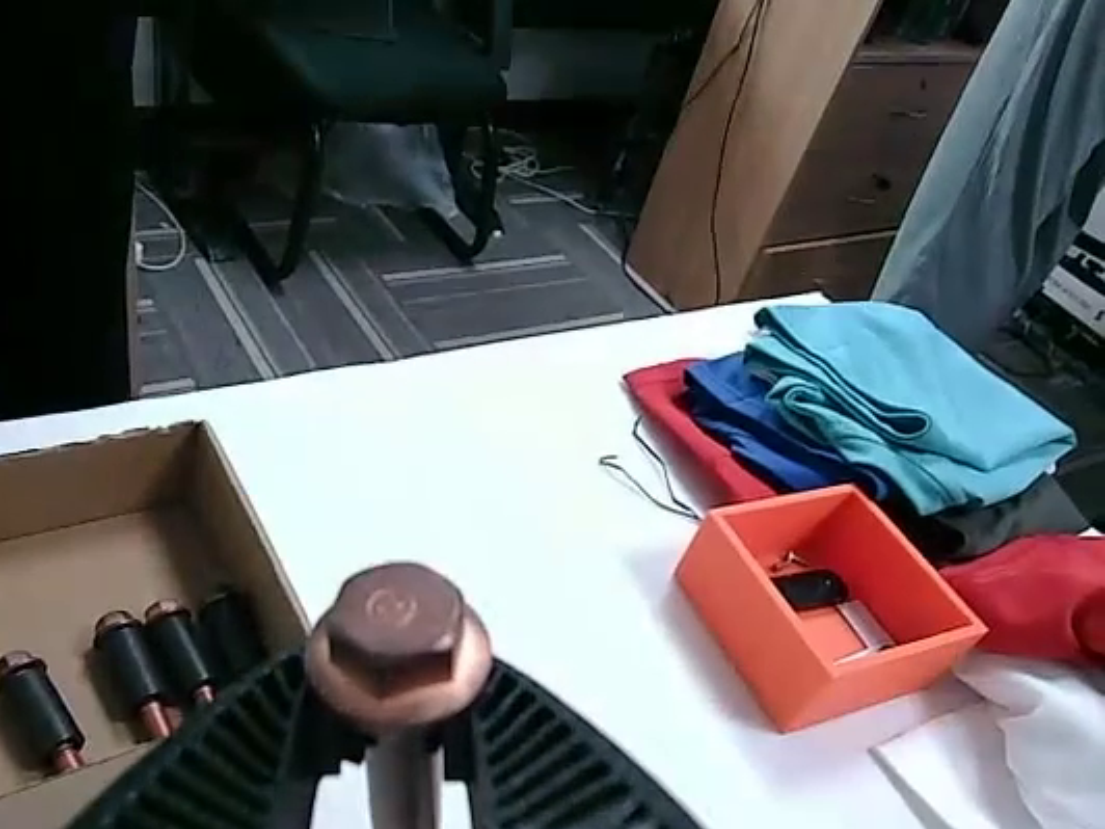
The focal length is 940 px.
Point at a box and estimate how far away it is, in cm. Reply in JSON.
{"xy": [788, 653], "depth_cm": 43.0}
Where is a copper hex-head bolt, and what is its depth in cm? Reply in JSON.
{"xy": [401, 649], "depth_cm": 10.0}
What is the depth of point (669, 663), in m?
0.456
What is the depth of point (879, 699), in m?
0.457
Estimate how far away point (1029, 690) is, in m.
0.434
